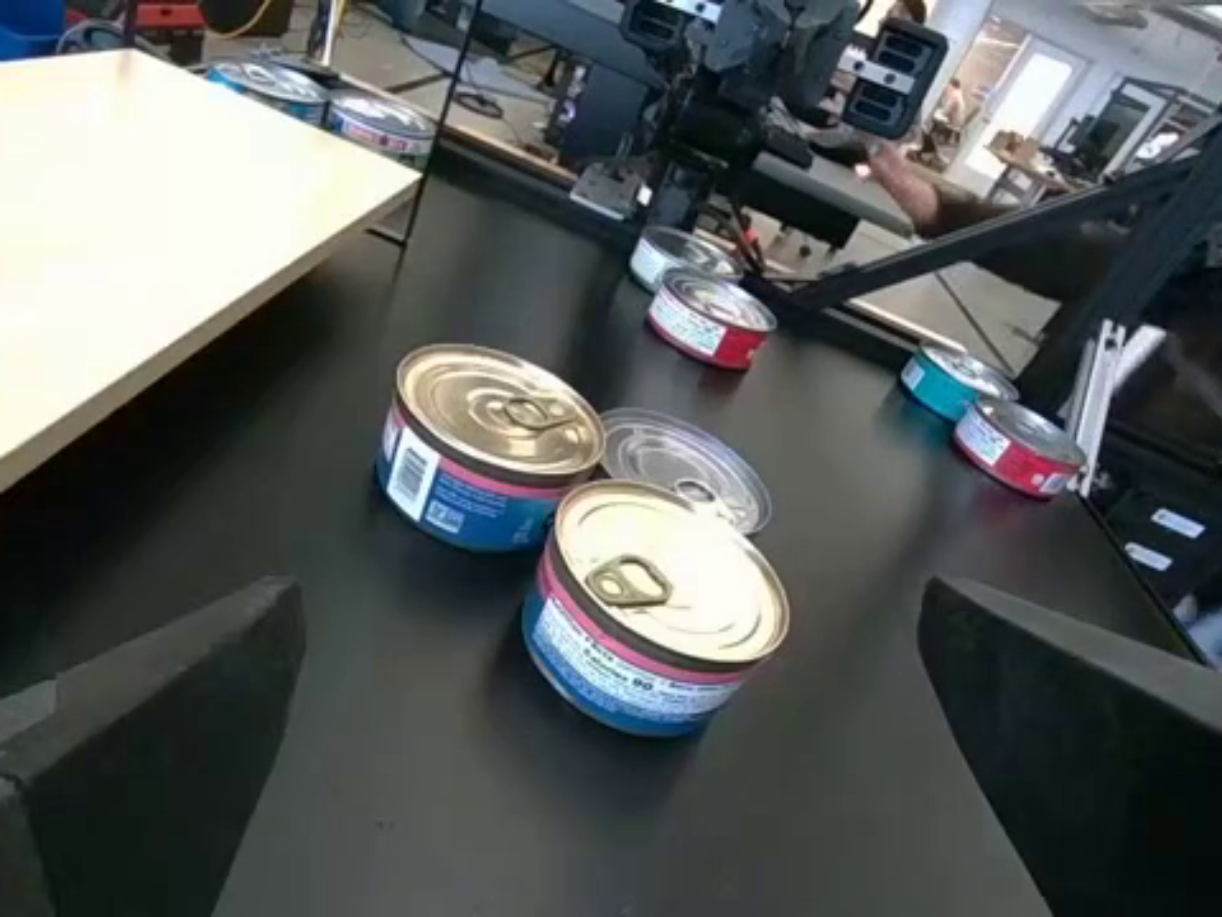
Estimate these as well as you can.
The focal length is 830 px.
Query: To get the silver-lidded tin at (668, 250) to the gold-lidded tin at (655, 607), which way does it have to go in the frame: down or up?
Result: down
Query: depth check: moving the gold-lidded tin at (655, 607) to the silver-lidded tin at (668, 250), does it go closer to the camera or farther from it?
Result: farther
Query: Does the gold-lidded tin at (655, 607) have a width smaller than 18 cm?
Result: Yes
